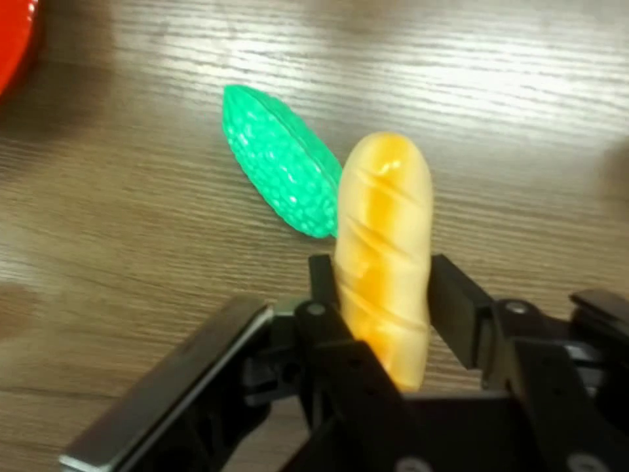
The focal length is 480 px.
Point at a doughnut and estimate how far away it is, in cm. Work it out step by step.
Location: (384, 261)
Opposite edges: (333, 259), (430, 262)
Span in the image = sqrt((430 - 333)^2 + (262 - 259)^2) = 97 px
Real span ≈ 3.1 cm
Distance = focal length * real span / span in the image = 480 * 3.1 / 97 = 15.3 cm
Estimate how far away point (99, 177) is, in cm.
28.6
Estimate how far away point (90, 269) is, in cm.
28.8
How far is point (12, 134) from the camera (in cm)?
28.8
